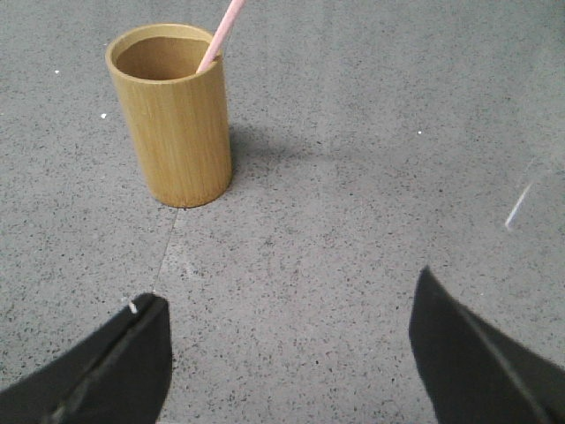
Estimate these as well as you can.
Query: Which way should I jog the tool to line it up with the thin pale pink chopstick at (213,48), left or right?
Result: Left.
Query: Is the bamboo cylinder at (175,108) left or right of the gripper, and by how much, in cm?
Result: 7.8 centimetres to the left.
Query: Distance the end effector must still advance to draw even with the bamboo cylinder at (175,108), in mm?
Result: Approximately 212 millimetres.
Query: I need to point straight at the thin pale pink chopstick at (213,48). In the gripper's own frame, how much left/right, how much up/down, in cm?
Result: 5.1 centimetres to the left and 6.4 centimetres up.
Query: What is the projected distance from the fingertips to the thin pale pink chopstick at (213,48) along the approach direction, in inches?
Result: Approximately 8.7 inches.
